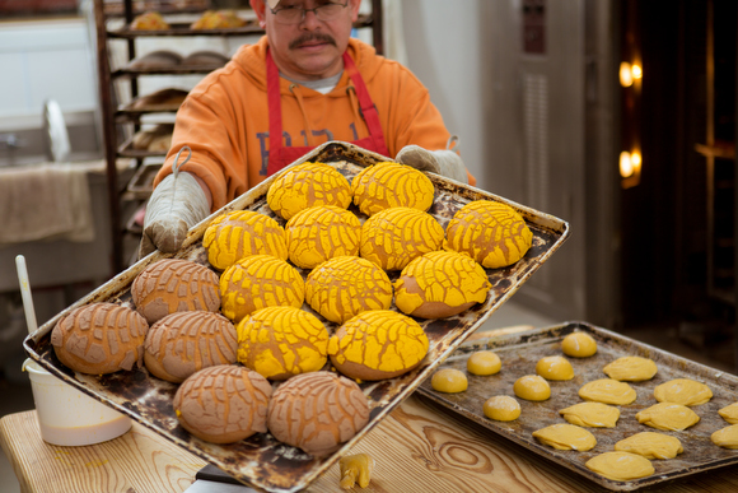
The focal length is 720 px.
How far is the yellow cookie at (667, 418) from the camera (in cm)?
130.8
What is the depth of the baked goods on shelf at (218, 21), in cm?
308.6
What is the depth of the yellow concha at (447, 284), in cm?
117.2
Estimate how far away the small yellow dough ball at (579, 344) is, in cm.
161.1
